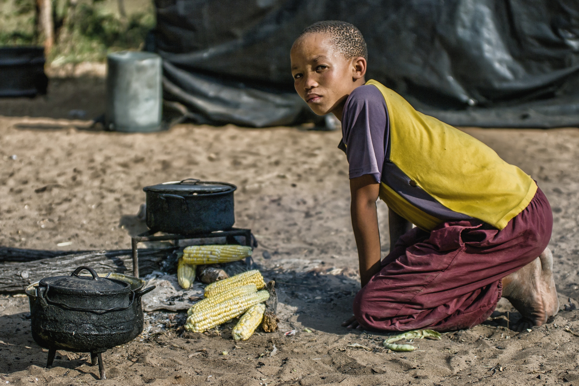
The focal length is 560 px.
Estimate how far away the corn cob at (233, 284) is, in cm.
352.5
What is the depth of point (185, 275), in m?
3.672
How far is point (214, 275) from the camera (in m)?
3.695
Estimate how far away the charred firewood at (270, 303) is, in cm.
332.8
